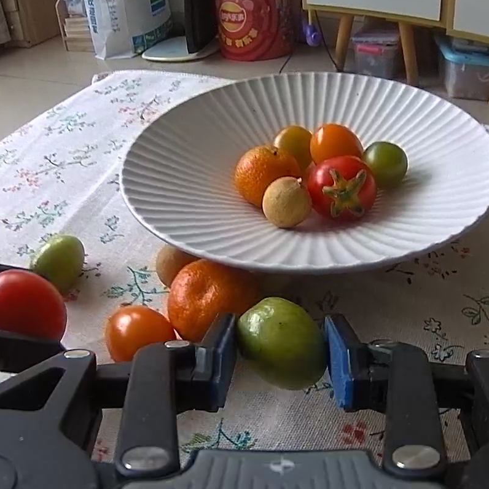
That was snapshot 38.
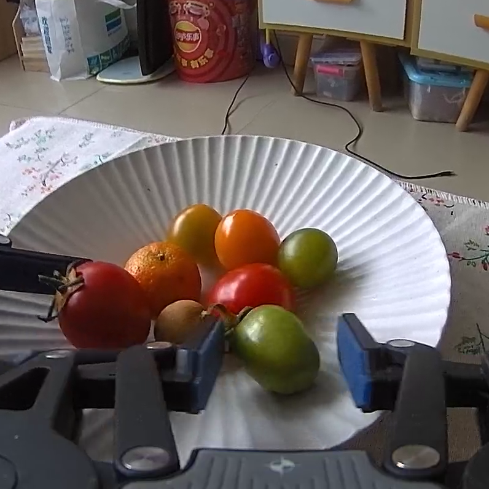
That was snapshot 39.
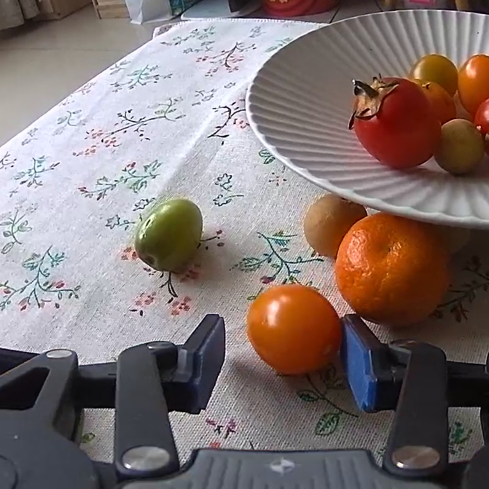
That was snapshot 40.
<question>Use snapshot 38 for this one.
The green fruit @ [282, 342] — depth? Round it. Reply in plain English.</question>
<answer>13cm.</answer>
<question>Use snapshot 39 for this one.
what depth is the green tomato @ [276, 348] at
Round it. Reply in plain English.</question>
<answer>I'd estimate 13cm.</answer>
